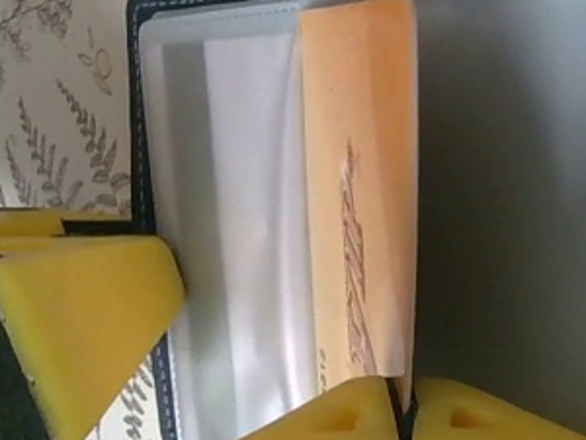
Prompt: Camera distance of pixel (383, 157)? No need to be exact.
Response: It's 10 centimetres away.

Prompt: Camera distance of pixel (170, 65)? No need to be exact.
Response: Pixel (170, 65) sits about 15 centimetres away.

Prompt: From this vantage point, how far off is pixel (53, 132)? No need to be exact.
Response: 22 centimetres, roughly.

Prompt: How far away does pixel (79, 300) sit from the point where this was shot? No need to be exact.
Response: 14 centimetres, roughly.

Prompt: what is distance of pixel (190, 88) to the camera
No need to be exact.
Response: Somewhere near 15 centimetres.

